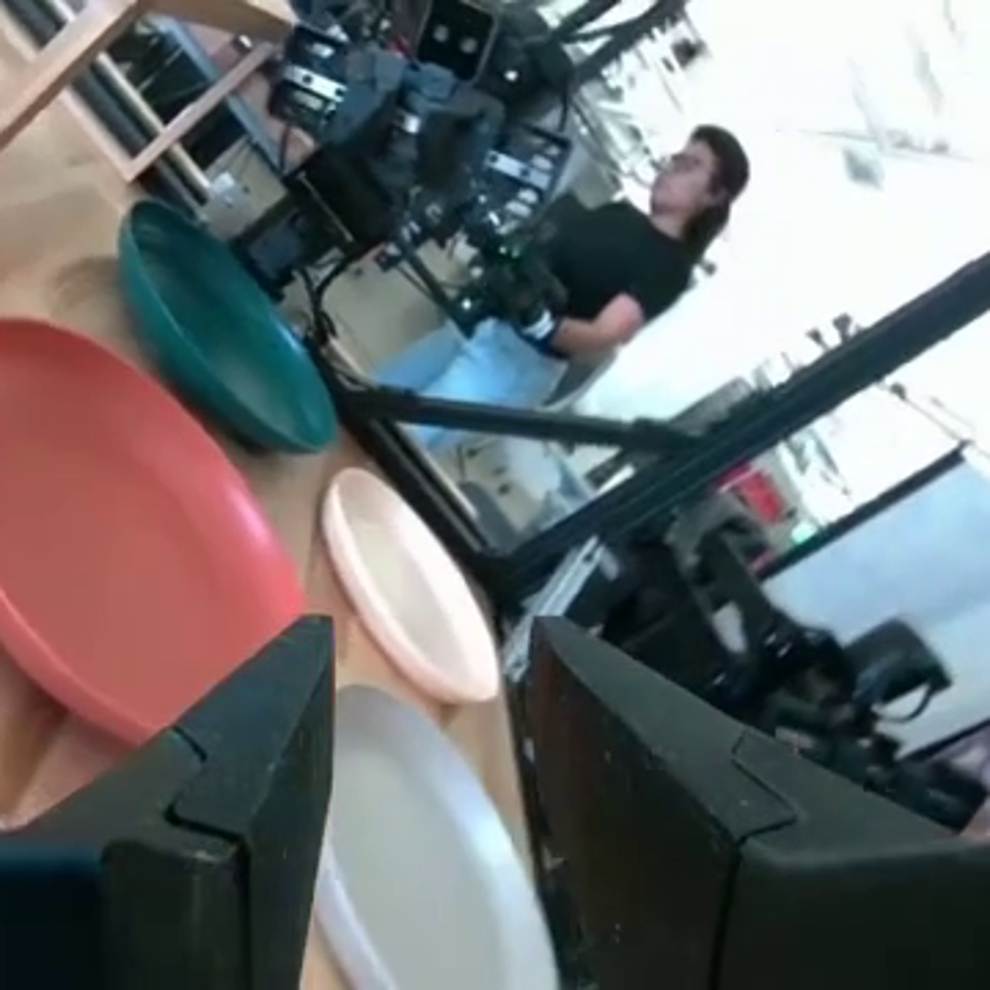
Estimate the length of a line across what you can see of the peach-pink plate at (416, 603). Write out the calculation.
Real size ≈ 18.0 cm
Edge pixels: (334, 480), (480, 699)
Size in pixels = √((480 - 334)² + (699 - 480)²) = 263 px
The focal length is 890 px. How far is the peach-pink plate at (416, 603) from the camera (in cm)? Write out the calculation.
Depth = focal length × real size / size in pixels = 890 × 18.0 / 263 = 60.9 cm
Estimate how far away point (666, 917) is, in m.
0.07
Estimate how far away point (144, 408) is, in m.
0.43
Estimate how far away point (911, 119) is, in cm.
316.8
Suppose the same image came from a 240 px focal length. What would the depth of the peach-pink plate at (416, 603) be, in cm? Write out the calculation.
Depth = focal length × real size / size in pixels = 240 × 18.0 / 263 = 16.4 cm
